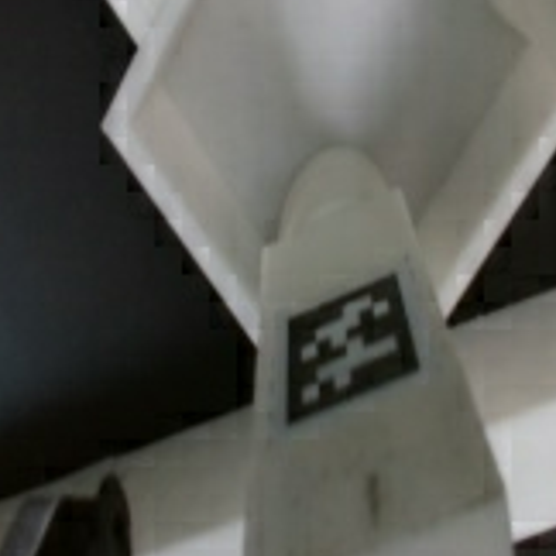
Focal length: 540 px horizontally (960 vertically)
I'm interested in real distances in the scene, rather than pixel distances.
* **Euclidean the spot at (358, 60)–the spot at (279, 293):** 0.048m
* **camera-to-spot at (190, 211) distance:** 0.120m
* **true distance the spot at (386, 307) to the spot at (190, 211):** 0.049m
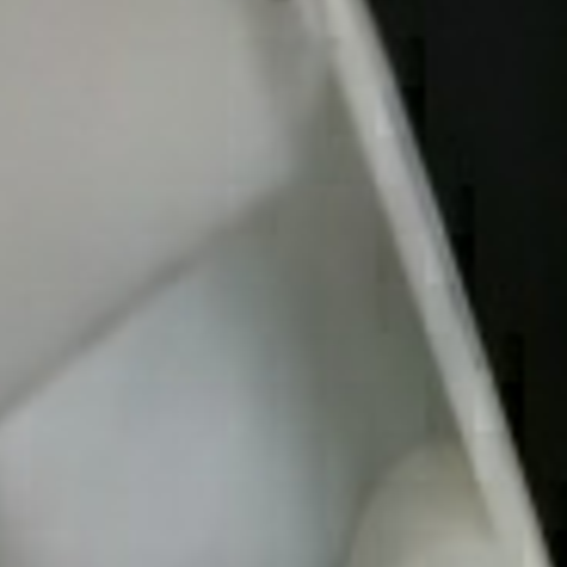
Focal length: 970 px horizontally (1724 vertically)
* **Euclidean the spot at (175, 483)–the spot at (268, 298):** 0.022m
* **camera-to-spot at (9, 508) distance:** 0.155m
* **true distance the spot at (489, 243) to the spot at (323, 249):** 0.025m
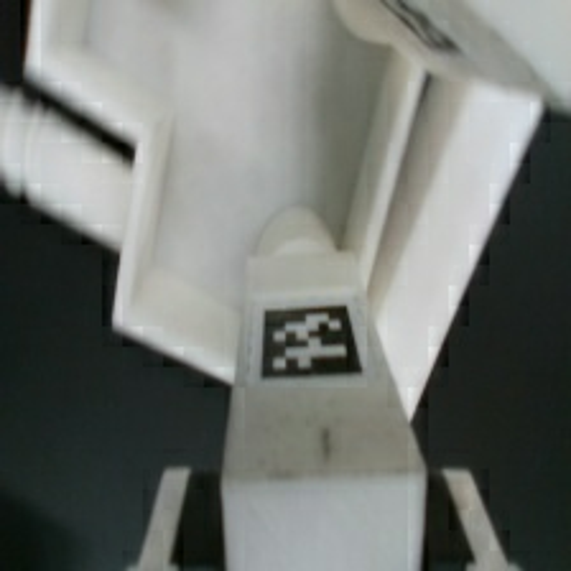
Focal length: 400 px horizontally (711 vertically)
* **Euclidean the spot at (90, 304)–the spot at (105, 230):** 0.031m
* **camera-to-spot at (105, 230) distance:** 0.127m
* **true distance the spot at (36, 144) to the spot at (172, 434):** 0.075m
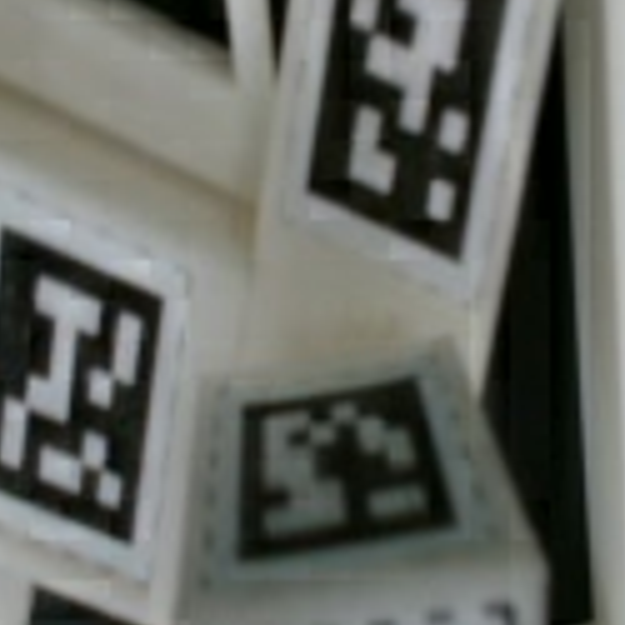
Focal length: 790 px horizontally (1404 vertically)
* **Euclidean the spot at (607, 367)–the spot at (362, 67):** 0.107m
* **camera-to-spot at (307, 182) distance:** 0.098m
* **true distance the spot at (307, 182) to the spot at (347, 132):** 0.006m
